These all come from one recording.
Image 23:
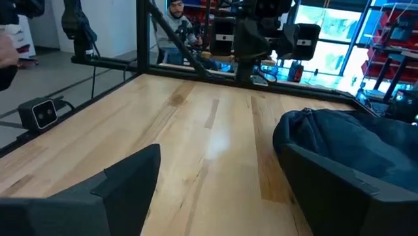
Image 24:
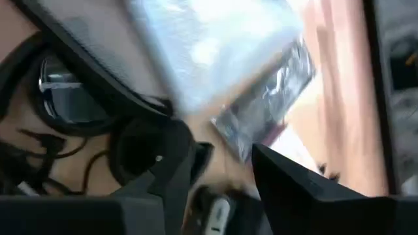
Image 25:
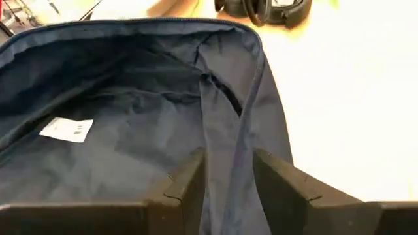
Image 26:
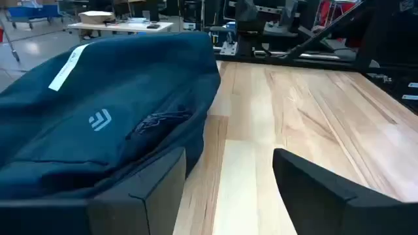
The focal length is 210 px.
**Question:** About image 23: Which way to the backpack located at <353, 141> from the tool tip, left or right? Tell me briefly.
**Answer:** Right for the backpack located at <353, 141>.

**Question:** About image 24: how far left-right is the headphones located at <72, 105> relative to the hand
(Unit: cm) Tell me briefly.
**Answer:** Something like 11.7 cm left.

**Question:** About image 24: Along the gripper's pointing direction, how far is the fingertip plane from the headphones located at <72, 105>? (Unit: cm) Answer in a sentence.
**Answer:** That'd be 6.1 cm.

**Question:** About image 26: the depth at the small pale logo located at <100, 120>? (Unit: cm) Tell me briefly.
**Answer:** Estimated at 25.2 cm.

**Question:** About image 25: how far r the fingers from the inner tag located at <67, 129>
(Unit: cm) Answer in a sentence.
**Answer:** I'd put it at 24.9 cm.

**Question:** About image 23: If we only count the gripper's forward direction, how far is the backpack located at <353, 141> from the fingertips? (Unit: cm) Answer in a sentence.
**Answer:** That'd be 17.1 cm.

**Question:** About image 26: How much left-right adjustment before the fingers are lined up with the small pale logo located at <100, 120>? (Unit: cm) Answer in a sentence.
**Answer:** It's 14.3 cm left.

